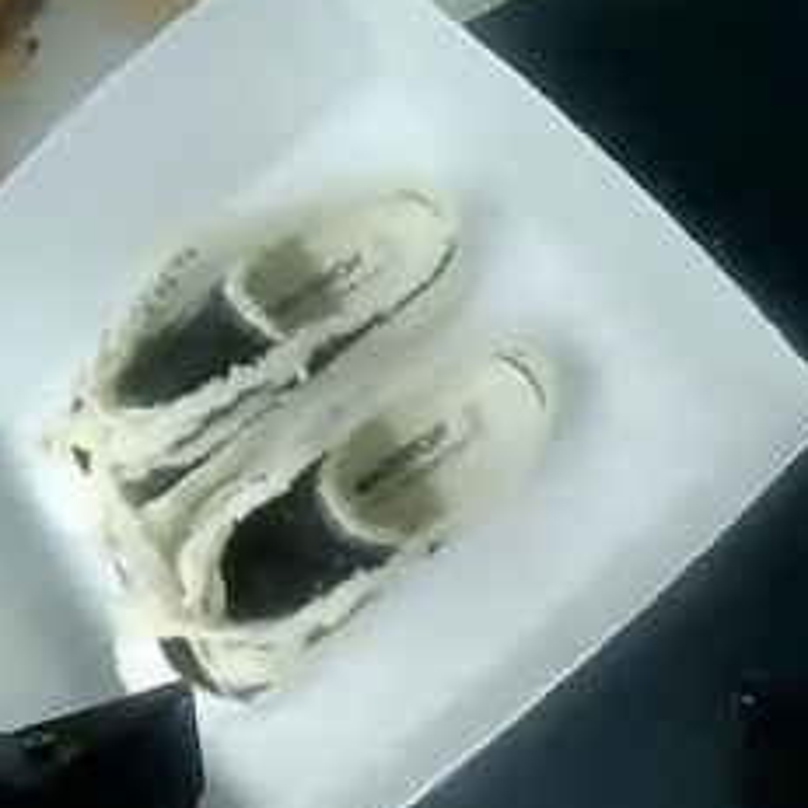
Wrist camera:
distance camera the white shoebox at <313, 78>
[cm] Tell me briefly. From the lens, the white shoebox at <313, 78> is about 35.2 cm away.
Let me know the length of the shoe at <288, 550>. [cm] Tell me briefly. At its longest, the shoe at <288, 550> measures roughly 22.0 cm.
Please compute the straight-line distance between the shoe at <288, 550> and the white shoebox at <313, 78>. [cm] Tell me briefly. The distance from the shoe at <288, 550> to the white shoebox at <313, 78> is 24.2 cm.
